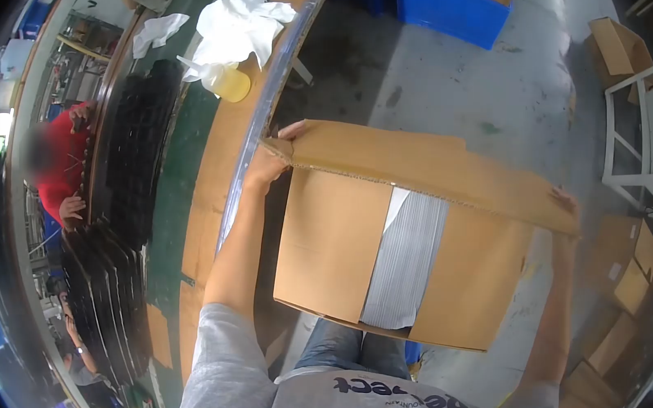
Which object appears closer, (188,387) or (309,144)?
(188,387)

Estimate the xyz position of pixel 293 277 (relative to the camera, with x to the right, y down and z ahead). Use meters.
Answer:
(-0.072, 0.159, 0.529)

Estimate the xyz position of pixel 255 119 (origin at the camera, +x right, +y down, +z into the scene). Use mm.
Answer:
(-138, -165, 457)

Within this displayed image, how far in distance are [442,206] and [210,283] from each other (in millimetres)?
414

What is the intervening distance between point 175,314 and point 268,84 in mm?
650

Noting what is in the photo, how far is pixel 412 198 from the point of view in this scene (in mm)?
460

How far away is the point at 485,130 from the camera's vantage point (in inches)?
37.33

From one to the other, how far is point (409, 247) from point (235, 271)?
0.32 m

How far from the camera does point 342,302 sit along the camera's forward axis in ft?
1.66

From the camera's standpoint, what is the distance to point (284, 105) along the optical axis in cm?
122.2

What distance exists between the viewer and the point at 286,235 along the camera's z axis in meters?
0.53

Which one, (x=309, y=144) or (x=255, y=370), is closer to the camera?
(x=255, y=370)

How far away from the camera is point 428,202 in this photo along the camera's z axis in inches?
17.69

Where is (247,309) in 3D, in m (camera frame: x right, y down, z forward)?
(-0.106, 0.139, 0.300)

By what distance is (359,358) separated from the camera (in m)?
0.58

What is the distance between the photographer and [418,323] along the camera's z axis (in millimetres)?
458

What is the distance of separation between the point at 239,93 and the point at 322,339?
24.88 inches

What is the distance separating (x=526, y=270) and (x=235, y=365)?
4.633ft

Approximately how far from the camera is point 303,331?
1279 millimetres

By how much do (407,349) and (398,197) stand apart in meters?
0.68
